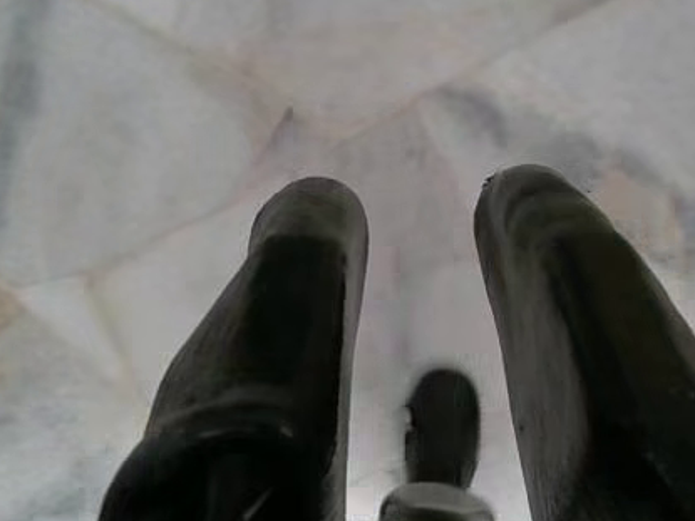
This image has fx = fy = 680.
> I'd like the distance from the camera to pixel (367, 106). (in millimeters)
It's 672 mm away.
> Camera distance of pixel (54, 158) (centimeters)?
I'd say 72.8 cm.
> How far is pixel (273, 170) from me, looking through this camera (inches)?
About 27.1 in from the camera.
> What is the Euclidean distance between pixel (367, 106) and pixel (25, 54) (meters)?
~0.369 m
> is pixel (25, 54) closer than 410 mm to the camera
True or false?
False
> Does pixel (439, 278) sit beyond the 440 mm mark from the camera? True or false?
True
